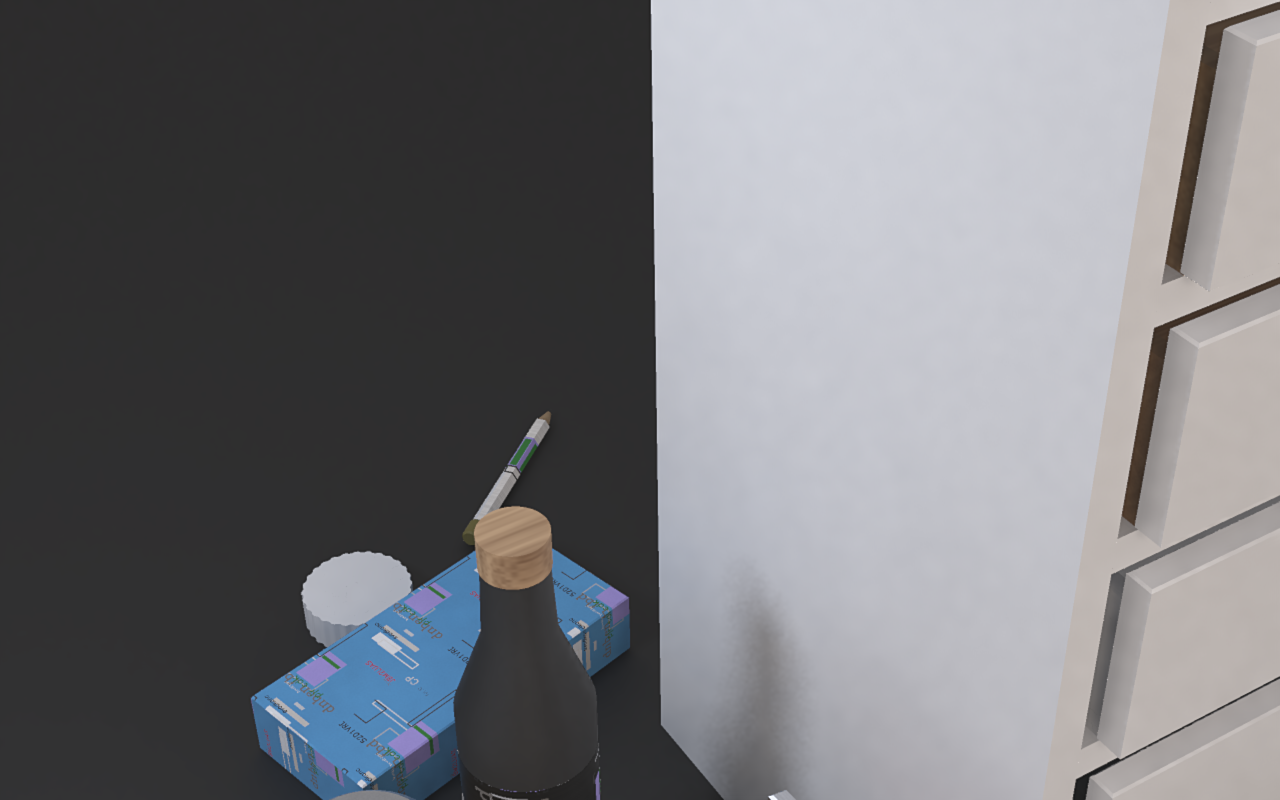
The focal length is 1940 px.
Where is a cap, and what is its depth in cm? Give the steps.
Location: (351, 593)
Edge pixels: (305, 618), (393, 560)
Size in the image = √((393 − 305)² + (618 − 560)²) = 105 px
Actual size ≈ 6.0 cm
Distance from the camera = focal length × actual size / size in the image = 1940 × 6.0 / 105 = 110.9 cm
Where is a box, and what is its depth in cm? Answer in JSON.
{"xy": [410, 682], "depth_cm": 96.2}
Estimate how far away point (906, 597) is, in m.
0.726
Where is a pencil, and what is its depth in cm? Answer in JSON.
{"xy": [510, 474], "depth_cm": 113.6}
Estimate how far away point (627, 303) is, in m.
1.295
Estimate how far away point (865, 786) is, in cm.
80.8
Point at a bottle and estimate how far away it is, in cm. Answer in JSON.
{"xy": [523, 677], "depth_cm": 77.8}
